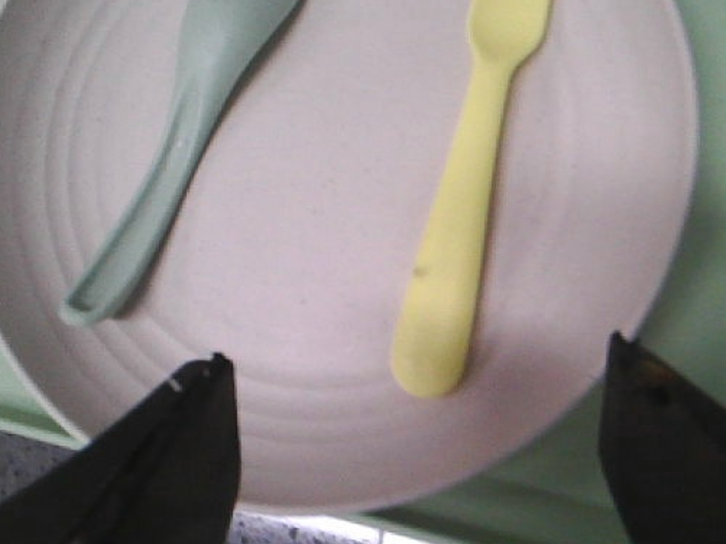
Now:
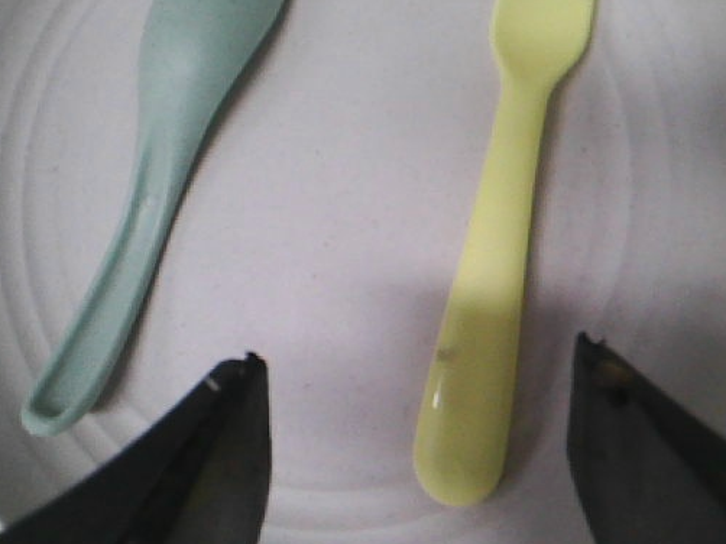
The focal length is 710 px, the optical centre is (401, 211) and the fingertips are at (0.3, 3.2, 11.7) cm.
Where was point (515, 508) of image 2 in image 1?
[473, 400]
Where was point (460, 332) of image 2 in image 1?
[433, 254]
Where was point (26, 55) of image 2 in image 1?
[84, 26]
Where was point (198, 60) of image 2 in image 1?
[229, 32]
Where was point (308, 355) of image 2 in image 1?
[306, 276]
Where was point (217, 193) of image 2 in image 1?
[237, 142]
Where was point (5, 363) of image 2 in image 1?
[44, 272]
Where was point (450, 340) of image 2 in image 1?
[424, 261]
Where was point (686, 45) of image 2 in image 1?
[619, 42]
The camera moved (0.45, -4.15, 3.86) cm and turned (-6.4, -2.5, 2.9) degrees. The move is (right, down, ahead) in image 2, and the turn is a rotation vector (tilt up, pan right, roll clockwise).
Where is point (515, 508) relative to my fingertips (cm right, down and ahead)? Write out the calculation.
Match in image 1: (473, 400)
Lens distortion: small
Without the rotation = (473, 400) rotated by (6.4, 2.5, -2.9) degrees = (510, 313)
Disparity in y = 313 − 508 = -195 px
Pixels from centre = 313 − 211 = 102 px
Depth = (focal length × move down − pixels from centre × move ahead) / disparity = (710 × (-4.15) − 102 × 3.86) / (-195) = (-2946.5 − 393.72) / (-195) = -3340.22 / (-195) = 17.1 cm
Right of the camera = (x − centre x) × depth / focal length = (515 − 401) × 17.1 / 710 = 2.7 cm
Down from the camera = (y − centre y) × depth / focal length = (508 − 211) × 17.1 / 710 = 7.2 cm
Offset = (right, down, depth) − fingertips = (2.7, 7.2, 17.1) − (0.3, 3.2, 11.7) = (2.4, 4.0, 5.4) cm
Between the fingers? no
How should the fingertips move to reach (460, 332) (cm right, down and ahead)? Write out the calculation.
Match in image 1: (433, 254)
Lens distortion: small
Without the rotation = (433, 254) rotated by (6.4, 2.5, -2.9) degrees = (464, 172)
Disparity in y = 172 − 332 = -160 px
Pixels from centre = 172 − 211 = -39 px
Depth = (focal length × move down − pixels from centre × move ahead) / disparity = (710 × (-4.15) − (-39) × 3.86) / (-160) = (-2946.5 − (-150.54)) / (-160) = -2795.96 / (-160) = 17.5 cm
Right of the camera = (x − centre x) × depth / focal length = (460 − 401) × 17.5 / 710 = 1.5 cm
Down from the camera = (y − centre y) × depth / focal length = (332 − 211) × 17.5 / 710 = 3.0 cm
Offset = (right, down, depth) − fingertips = (1.5, 3.0, 17.5) − (0.3, 3.2, 11.7) = (1.2, -0.2, 5.8) cm
Between the fingers? no
